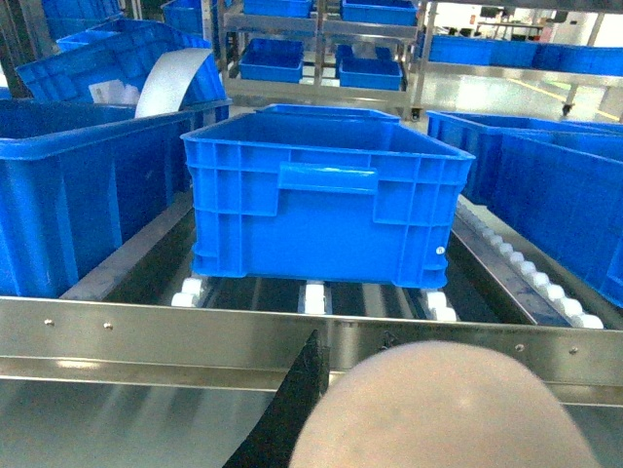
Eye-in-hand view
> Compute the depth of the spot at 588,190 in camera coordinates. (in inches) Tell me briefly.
21.0 inches from the camera.
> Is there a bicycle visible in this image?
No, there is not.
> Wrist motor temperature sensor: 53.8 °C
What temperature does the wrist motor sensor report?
53.8 °C
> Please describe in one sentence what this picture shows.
Several blue plastic bins rest on a metal rack fitted with rows of small white rollers, with a blurred, pale rounded object in the foreground.
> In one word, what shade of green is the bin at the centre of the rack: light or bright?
Blue
